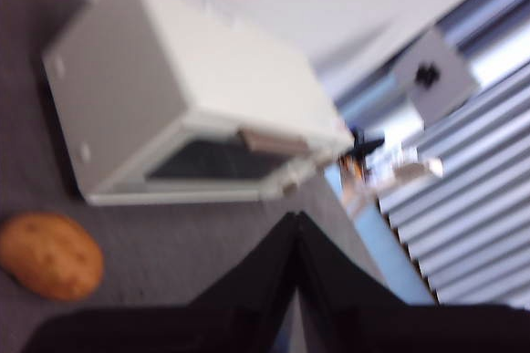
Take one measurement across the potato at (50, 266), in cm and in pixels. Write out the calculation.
True size ≈ 7.8 cm
Edge pixels: (50, 212), (50, 298)
Size in pixels = 298 - 212 = 86 px
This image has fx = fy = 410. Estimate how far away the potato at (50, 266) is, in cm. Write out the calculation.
Depth = focal length * true size / size in pixels = 410 * 7.8 / 86 = 37.2 cm
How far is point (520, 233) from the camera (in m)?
2.93
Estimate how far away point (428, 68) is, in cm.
131.9
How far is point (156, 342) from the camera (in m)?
0.05
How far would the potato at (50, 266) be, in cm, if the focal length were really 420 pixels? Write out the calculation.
Depth = focal length * true size / size in pixels = 420 * 7.8 / 86 = 38.1 cm
